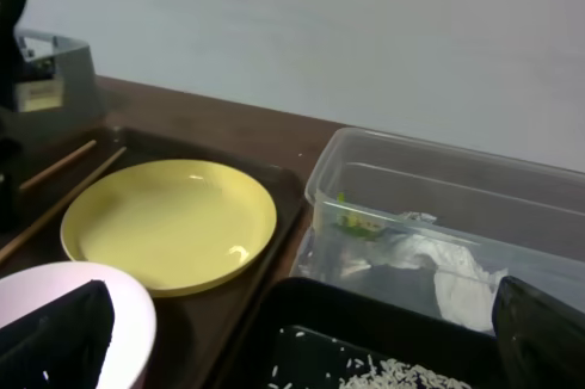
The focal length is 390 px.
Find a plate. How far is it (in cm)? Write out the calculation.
Position in the image: (172, 221)
Edge pixels: (62, 227), (273, 227)
Size in pixels = 273 - 62 = 211 px
True size ≈ 18.1 cm
Depth = focal length × true size / size in pixels = 390 × 18.1 / 211 = 33.5 cm
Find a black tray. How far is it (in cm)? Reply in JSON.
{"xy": [348, 327], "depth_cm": 27.1}
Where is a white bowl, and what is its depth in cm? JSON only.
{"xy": [24, 291], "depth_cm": 23.9}
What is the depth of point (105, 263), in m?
0.315
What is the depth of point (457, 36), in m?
0.521
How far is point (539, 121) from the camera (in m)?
0.539
